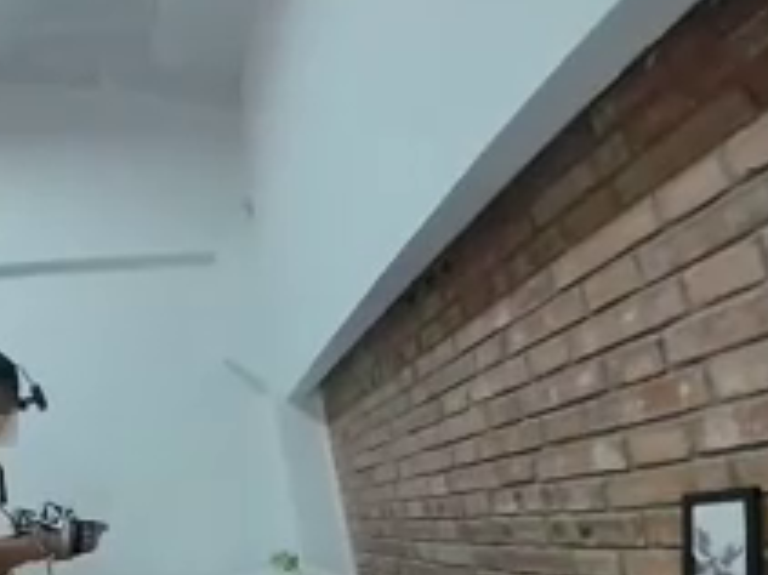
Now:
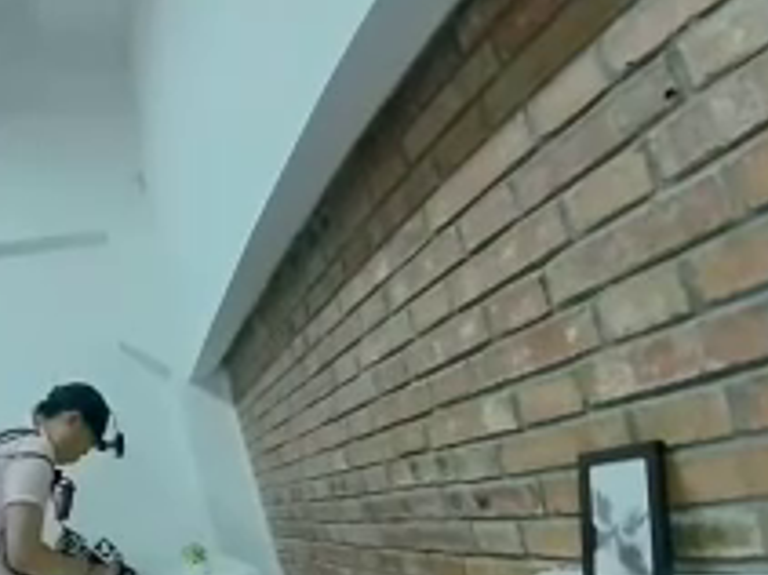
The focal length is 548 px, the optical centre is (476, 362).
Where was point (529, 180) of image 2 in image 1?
[652, 256]
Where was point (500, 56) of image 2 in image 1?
[631, 146]
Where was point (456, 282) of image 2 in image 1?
[576, 336]
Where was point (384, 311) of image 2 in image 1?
[500, 354]
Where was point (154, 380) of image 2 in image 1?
[250, 394]
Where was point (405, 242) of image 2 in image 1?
[528, 296]
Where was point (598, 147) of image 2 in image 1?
[717, 236]
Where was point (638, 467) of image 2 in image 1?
[737, 508]
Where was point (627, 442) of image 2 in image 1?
[728, 486]
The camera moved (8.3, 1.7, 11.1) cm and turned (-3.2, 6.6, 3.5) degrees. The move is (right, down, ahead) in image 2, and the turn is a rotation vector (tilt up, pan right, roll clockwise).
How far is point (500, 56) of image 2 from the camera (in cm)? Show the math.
In image 1: (631, 146)
Lens distortion: too large to triangulate
Depth: about 60.1 cm
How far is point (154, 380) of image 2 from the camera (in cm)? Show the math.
In image 1: (250, 394)
Lens distortion: too large to triangulate
Depth: about 199.3 cm
